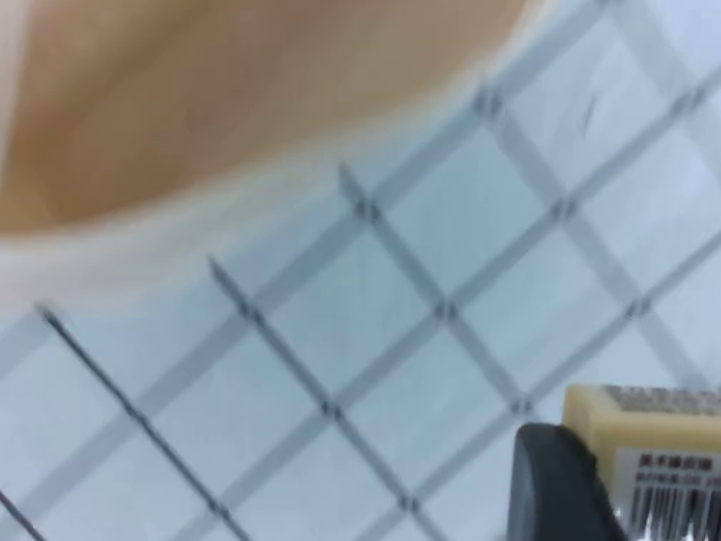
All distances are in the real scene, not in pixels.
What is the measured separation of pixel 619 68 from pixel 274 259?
5.02 inches

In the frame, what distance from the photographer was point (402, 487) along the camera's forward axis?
0.961 ft

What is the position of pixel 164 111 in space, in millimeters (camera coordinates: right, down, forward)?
(-57, -47, 256)

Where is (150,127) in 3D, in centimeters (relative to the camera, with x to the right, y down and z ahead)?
(-6.2, -4.2, 25.6)

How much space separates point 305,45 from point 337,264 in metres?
0.069

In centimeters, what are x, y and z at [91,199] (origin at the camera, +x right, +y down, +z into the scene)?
(-8.0, -2.1, 25.9)

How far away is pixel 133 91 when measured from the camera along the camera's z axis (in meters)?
0.255

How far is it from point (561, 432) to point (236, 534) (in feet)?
0.659

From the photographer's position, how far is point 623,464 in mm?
103

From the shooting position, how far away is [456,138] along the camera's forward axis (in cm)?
28.2

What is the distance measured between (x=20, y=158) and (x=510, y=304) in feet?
0.522

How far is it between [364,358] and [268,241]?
50 mm

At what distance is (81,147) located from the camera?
0.256 meters

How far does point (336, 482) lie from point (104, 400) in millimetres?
80

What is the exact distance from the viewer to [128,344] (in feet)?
0.908

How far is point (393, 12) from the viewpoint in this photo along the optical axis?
25.9 centimetres

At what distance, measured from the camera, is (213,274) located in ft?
0.909

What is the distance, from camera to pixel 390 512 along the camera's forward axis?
0.962ft
